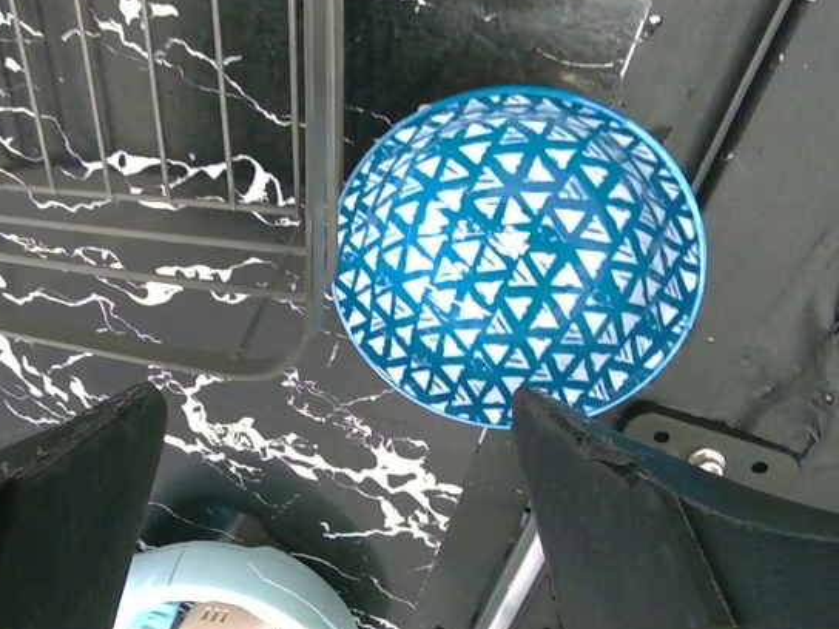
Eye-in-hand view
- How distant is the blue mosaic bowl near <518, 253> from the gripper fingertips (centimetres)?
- 11.1 cm, roughly.
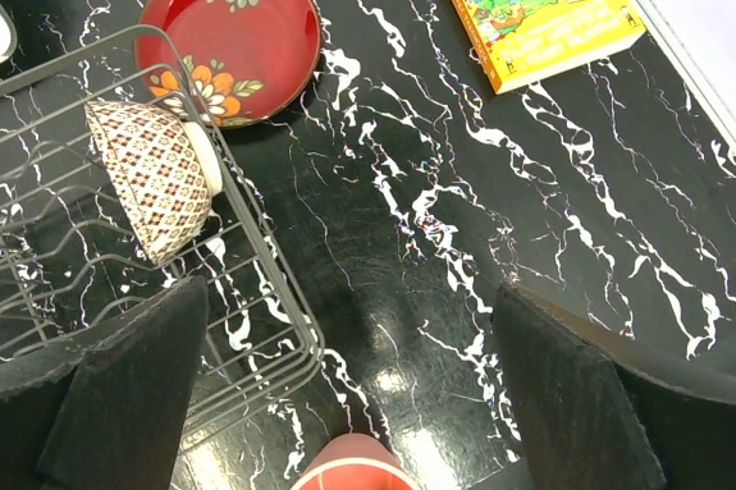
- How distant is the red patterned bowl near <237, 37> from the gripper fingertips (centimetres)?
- 35.2 cm, roughly.
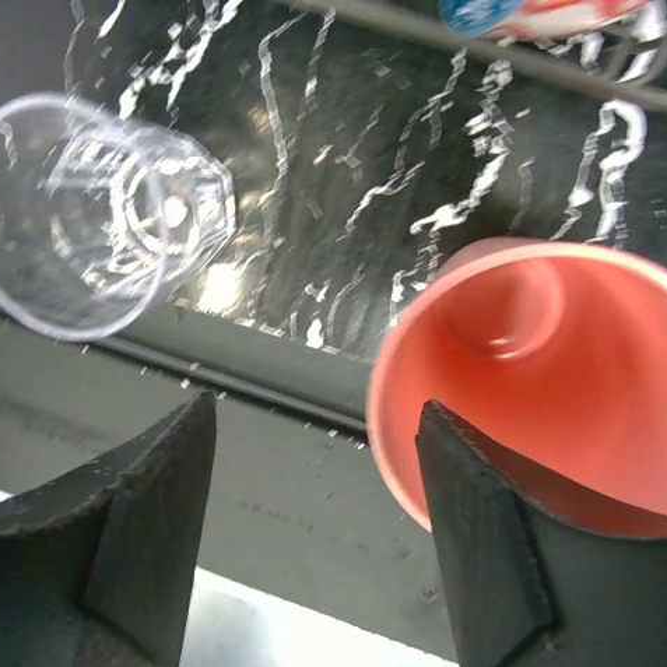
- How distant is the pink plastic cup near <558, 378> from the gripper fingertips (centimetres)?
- 12.1 cm, roughly.
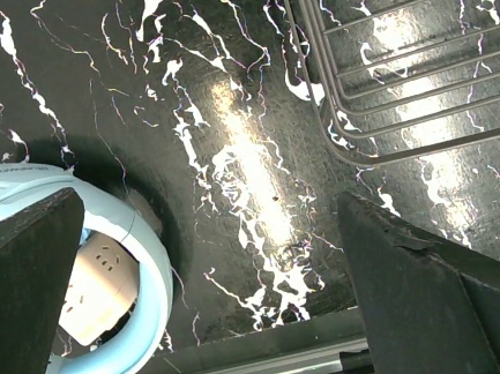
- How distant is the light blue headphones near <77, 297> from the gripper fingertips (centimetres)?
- 22.7 cm, roughly.
